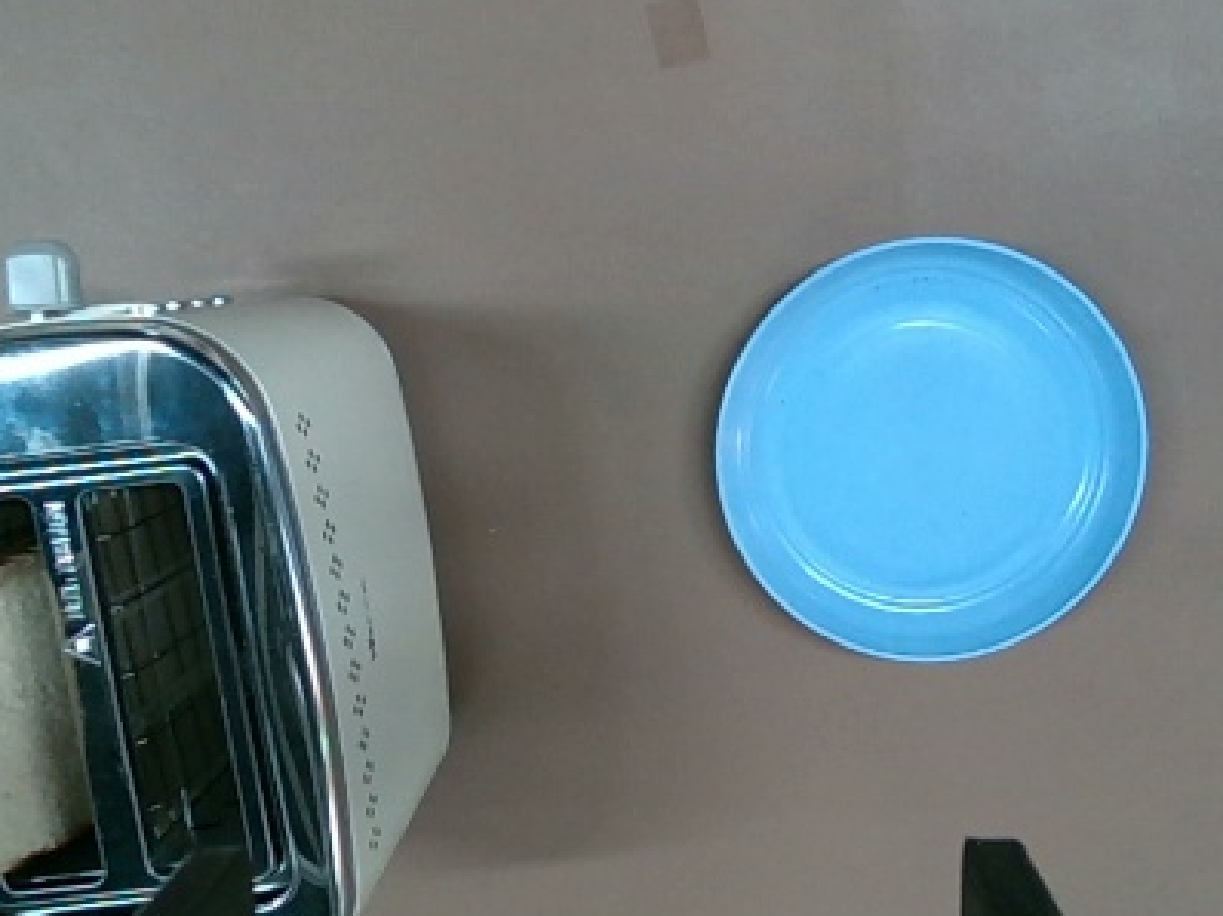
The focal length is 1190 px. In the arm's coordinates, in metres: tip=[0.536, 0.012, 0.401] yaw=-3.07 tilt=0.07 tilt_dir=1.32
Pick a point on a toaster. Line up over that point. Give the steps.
Toaster: pixel (201, 462)
Going straight down, the gripper lands at: (690, 411)
Offset right in the image: about -0.156 m
Offset up in the image: about 0.014 m, ignoring height (the point only appears below the landing spot because of the viewpoint)
Image right, in the arm's axes = (cos(yaw), sin(yaw)) = (cos(-3.07), sin(-3.07)) = (-0.997, -0.072)
Image up, in the arm's axes = (-sin(yaw), cos(yaw)) = (0.072, -0.997)
Move = offset right * image right + offset up * image up = -0.156 * (-0.997, -0.072) + 0.014 * (0.072, -0.997) = (0.157, -0.003) m
Target = tip + move = (0.536, 0.012) + (0.157, -0.003) = (0.693, 0.009) m
Distance to move = sqrt(0.157^2 + (-0.003)^2) = 0.157 m
Lined up before the move (within 0.02 m)? 0.157 >= 0.02, so no
